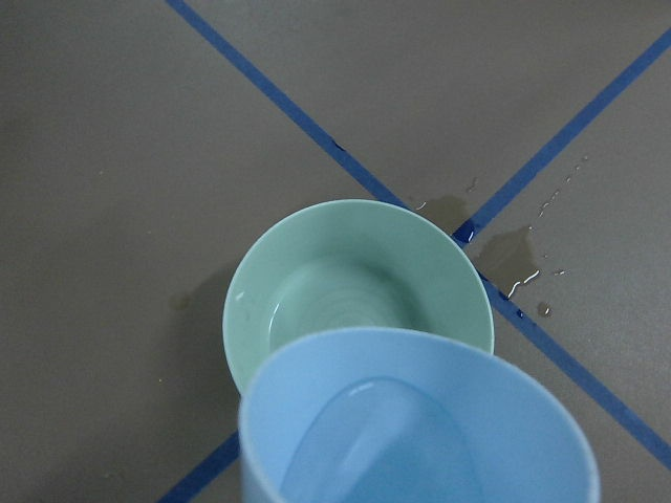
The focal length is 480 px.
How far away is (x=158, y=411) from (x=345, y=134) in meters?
0.192

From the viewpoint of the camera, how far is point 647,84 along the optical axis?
0.335 metres

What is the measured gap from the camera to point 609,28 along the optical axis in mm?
355

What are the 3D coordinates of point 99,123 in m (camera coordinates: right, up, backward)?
(-0.149, 0.080, -0.303)

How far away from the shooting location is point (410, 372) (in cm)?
15.4

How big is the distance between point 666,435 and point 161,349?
0.261 metres

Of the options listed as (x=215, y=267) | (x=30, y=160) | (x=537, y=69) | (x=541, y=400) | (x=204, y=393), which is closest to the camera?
(x=541, y=400)

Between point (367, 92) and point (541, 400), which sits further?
point (367, 92)

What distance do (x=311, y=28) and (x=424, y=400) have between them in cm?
28.3

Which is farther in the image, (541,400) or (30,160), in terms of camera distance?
(30,160)

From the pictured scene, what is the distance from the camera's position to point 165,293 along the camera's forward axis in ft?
0.859

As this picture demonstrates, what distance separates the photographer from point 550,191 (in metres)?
0.297

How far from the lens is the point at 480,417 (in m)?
0.149

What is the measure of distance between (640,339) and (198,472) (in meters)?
0.240

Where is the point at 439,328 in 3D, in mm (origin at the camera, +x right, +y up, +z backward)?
(53, -40, -245)

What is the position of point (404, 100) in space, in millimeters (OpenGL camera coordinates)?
(45, 99, -321)

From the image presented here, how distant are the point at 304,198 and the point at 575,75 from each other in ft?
0.694

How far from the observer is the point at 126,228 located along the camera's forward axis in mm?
276

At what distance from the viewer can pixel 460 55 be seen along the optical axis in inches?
13.34

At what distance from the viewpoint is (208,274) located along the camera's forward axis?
267 mm

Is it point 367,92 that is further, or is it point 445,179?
point 367,92

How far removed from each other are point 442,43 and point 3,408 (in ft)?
1.128

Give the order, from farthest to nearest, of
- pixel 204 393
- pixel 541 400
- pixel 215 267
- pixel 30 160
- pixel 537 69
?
pixel 537 69
pixel 30 160
pixel 215 267
pixel 204 393
pixel 541 400
